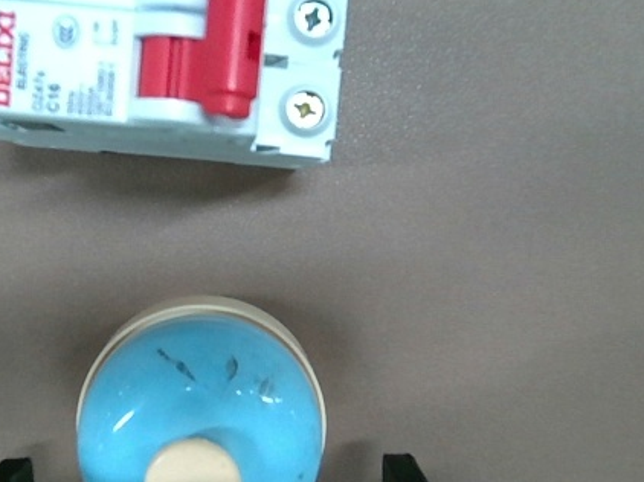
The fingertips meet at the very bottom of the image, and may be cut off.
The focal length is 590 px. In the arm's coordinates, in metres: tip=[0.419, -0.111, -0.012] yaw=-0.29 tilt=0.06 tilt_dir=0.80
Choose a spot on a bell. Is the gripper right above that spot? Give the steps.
Bell: pixel (199, 456)
Going straight down, the gripper lands at: (208, 467)
Gap right in the image ≈ -0.001 m
Gap up in the image ≈ 0.021 m
Image right, in the arm's axes = (cos(yaw), sin(yaw)) = (cos(-0.29), sin(-0.29)) = (0.958, -0.286)
Image up, in the arm's axes = (-sin(yaw), cos(yaw)) = (0.286, 0.958)
Move = gap right × image right + gap up × image up = -0.001 × (0.958, -0.286) + 0.021 × (0.286, 0.958) = (0.005, 0.020) m
Goal = tip + move = (0.419, -0.111) + (0.005, 0.020) = (0.424, -0.091) m
Distance to move = √(0.005² + 0.020²) = 0.021 m
Lined up (within 0.02 m)? 0.021 ≥ 0.02, so no
